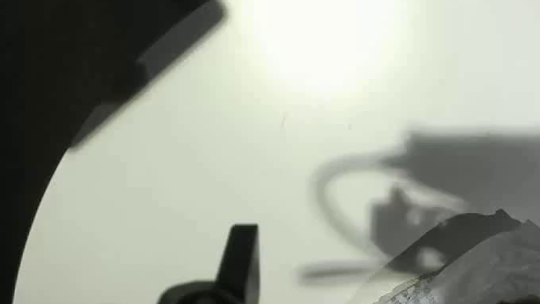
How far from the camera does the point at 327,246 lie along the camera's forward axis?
22.63 inches

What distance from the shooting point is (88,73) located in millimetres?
1411

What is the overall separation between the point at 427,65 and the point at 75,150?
36.1 cm

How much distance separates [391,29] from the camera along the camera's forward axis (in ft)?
1.743

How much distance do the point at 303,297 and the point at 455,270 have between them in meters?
0.161

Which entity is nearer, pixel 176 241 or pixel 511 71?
pixel 511 71

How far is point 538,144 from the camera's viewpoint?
0.520 m

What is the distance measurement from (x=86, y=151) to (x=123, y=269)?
5.09 inches

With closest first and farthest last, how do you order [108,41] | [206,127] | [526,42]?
1. [526,42]
2. [206,127]
3. [108,41]

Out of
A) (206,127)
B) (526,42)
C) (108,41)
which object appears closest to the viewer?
(526,42)

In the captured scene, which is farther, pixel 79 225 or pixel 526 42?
pixel 79 225

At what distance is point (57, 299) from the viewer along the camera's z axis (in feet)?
2.120

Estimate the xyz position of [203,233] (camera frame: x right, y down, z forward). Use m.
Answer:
(-0.067, 0.083, 0.599)

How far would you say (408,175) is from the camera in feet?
1.797

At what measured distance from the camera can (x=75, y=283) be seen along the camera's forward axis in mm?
639

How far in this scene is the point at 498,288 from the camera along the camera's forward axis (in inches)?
19.73

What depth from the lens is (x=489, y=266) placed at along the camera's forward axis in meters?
0.495

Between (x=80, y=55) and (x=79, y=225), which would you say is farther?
(x=80, y=55)

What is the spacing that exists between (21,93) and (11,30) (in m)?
0.149

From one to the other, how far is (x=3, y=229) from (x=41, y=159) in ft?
0.727

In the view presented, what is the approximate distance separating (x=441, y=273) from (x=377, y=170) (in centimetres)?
11.4

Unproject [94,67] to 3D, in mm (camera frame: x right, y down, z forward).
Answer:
(-409, -197, 1406)

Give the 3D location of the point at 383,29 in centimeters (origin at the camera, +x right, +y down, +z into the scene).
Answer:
(10.4, -11.2, 53.3)
